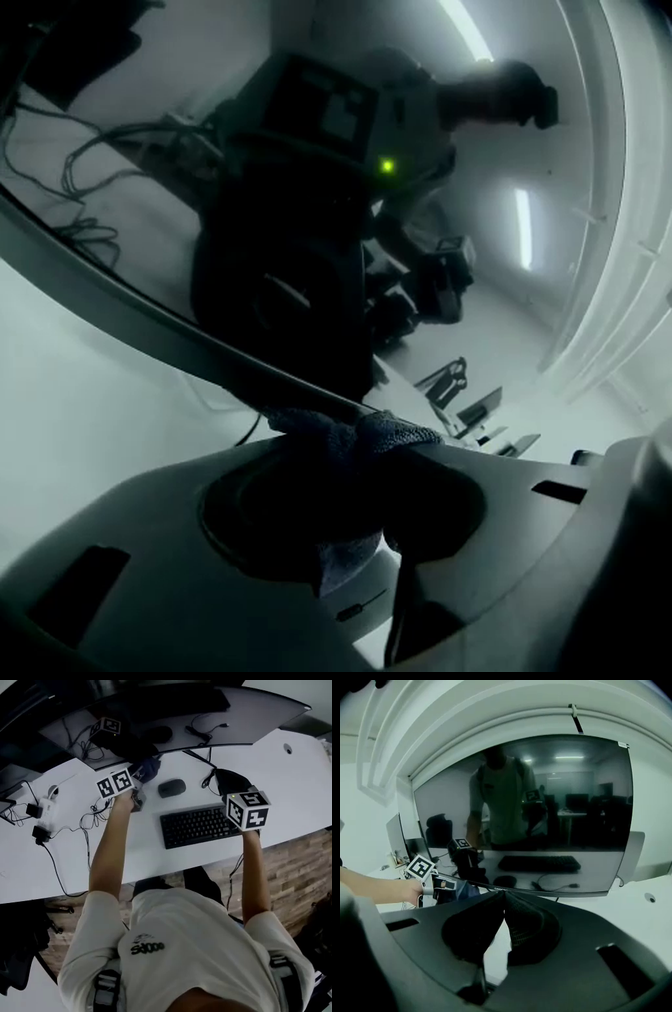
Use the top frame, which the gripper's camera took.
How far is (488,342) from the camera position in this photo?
1.038 m

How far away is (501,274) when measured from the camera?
733 mm

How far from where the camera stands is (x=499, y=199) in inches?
19.76

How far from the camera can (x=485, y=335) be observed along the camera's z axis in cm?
97.6

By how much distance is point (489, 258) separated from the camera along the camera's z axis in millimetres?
656

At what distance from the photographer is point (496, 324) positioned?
0.964 meters

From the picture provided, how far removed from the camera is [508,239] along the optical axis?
0.625 meters

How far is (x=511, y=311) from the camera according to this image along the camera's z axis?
0.946 metres
